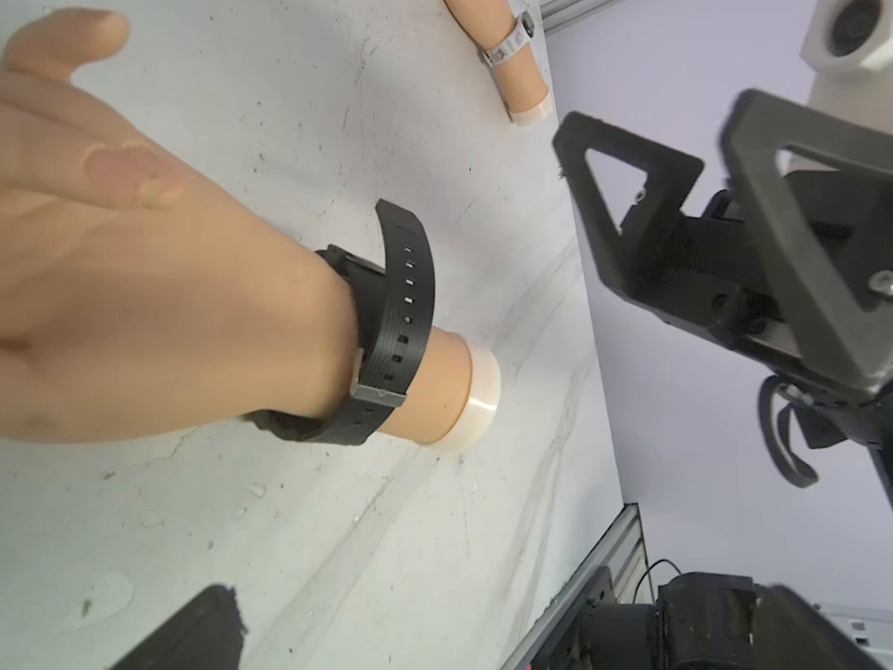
Depth-wise, along the approach, the black watch lies in front of the fingers by 4 inches.
Relative to my fingers, the black watch is on my left.
